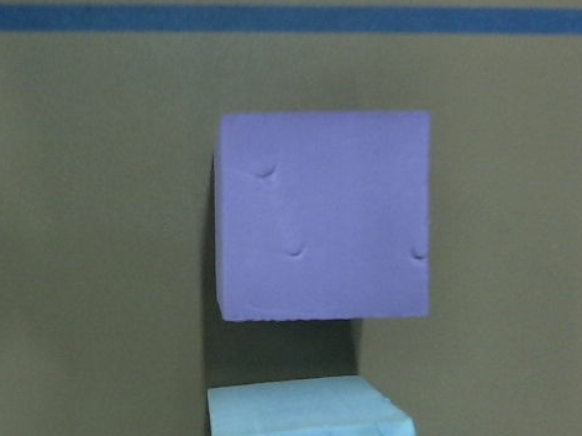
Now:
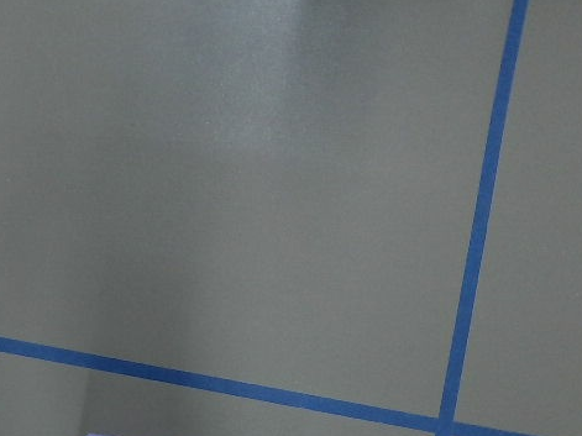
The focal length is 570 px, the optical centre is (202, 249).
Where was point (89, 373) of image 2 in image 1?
[195, 45]
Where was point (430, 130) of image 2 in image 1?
out of view
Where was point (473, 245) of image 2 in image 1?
out of view
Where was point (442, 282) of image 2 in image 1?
out of view
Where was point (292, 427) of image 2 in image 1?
[551, 75]
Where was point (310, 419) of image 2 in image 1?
[579, 55]
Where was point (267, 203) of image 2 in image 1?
out of view
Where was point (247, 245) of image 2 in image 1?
out of view
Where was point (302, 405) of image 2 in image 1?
[562, 34]
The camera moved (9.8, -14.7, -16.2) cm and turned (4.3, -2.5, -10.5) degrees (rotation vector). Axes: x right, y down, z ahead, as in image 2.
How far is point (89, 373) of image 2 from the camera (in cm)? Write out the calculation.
Match in image 1: (195, 45)
Lens distortion: small
With the camera's turn undone = (195, 45) rotated by (-4.3, 2.5, 10.5) degrees = (252, 96)
Disparity in y = 96 - 373 = -277 px
Pixels from centre = 96 - 249 = -153 px
Depth = (focal length · move down - pixels from centre · move ahead) / disparity = (570 · (-14.7) - (-153) · (-16.2)) / (-277) = (-8379 - 2478.6) / (-277) = -10857.6 / (-277) = 39.2 cm
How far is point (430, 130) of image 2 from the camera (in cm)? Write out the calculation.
Match in image 1: out of view, so can't triangulate
Depth by eye ≈ 39.1 cm
